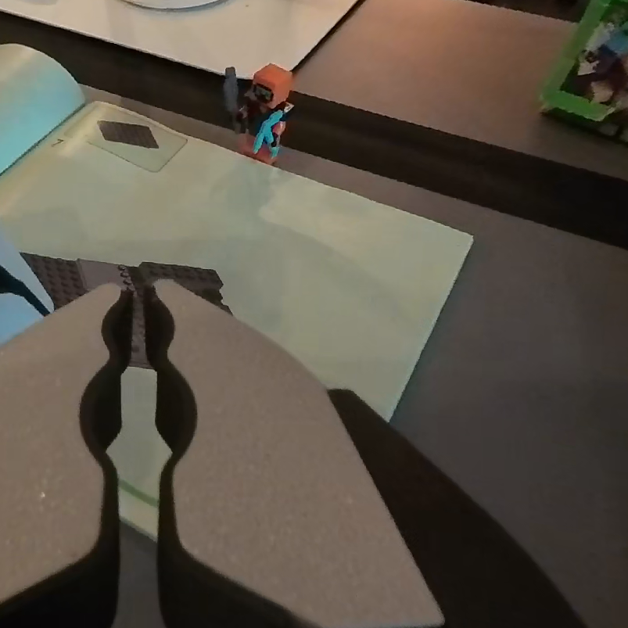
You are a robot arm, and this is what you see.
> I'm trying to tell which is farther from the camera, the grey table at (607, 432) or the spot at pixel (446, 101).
the spot at pixel (446, 101)
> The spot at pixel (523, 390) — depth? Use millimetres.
241 mm
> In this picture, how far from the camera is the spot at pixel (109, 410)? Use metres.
0.097 m
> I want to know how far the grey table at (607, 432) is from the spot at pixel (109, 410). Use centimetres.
18.5 cm
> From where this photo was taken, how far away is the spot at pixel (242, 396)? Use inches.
3.7 in
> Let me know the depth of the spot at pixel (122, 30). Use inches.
14.3 in
